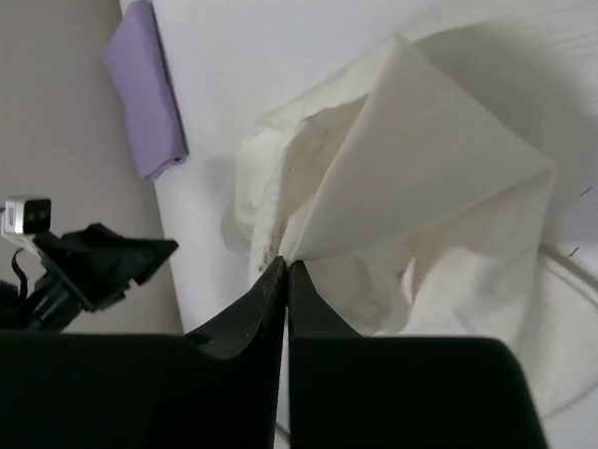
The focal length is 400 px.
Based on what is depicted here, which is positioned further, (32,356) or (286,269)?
(286,269)

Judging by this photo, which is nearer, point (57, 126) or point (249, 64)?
point (249, 64)

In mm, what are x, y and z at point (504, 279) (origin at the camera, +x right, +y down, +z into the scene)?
(130, 35, 250)

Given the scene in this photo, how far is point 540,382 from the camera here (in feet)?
0.844

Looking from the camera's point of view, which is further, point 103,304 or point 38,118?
point 38,118

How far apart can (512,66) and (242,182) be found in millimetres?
342

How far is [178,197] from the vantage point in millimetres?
715

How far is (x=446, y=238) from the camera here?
262 millimetres

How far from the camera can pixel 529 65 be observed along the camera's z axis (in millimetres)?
217

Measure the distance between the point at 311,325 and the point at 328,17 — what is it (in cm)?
31.2

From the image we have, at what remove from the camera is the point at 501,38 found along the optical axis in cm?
22.5

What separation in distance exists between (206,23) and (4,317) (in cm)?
40.6

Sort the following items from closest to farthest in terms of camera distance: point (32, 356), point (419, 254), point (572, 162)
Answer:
1. point (32, 356)
2. point (572, 162)
3. point (419, 254)

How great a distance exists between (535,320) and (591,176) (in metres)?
0.097

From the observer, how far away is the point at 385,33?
28.5 centimetres

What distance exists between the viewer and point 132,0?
67.8 cm

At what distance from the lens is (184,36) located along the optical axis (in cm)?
54.9

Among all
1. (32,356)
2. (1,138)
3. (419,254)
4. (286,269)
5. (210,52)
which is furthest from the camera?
(1,138)

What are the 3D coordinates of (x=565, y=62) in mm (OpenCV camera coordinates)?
(140, -85, 204)

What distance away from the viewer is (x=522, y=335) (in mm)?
258

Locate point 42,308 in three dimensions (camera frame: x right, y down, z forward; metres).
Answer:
(-0.273, 0.089, 0.425)

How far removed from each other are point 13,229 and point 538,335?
0.502 meters

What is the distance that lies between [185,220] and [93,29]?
1.414 feet
